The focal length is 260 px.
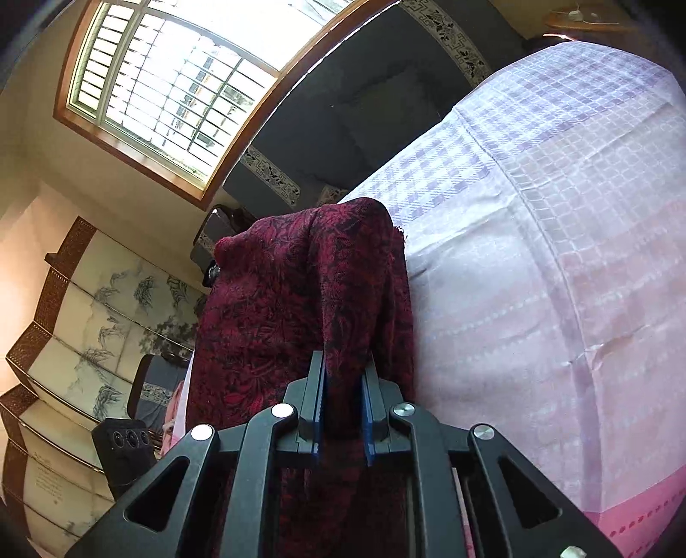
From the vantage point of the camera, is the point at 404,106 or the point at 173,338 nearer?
the point at 404,106

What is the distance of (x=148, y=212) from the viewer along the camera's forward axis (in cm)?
130.8

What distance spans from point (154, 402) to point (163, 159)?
1.411m

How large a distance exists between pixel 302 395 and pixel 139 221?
190.5cm

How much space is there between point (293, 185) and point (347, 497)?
110.4cm

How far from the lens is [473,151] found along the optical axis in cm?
18.1

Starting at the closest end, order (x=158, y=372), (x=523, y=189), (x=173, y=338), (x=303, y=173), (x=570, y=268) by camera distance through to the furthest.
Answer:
(x=570, y=268)
(x=523, y=189)
(x=303, y=173)
(x=158, y=372)
(x=173, y=338)

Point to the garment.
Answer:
(278,308)

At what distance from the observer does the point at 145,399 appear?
1.080 meters

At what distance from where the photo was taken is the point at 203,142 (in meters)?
1.185

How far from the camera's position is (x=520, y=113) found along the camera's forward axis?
0.495 feet

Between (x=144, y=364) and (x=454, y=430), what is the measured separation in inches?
65.12

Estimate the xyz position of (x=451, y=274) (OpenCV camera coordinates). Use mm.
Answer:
(67, -12, 153)

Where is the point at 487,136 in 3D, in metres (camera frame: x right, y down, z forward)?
(0.124, -0.134, 0.173)

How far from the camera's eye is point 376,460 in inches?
2.60

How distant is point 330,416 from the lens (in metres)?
0.097

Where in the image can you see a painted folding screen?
(85, 322)

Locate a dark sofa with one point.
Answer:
(385, 107)

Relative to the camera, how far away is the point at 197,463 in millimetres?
53

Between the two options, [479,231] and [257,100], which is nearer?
[479,231]

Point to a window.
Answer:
(170, 81)
